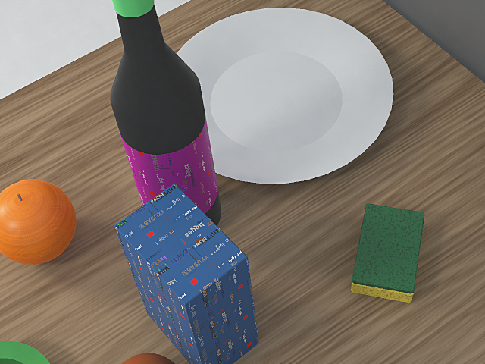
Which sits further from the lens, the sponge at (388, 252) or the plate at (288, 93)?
plate

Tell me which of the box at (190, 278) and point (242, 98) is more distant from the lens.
point (242, 98)

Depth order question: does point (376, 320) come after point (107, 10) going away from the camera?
No

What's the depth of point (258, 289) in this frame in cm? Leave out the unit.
76.1

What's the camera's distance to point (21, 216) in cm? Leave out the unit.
73.9

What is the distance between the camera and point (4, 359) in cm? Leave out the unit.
71.6

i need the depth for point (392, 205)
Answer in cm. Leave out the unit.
80.5

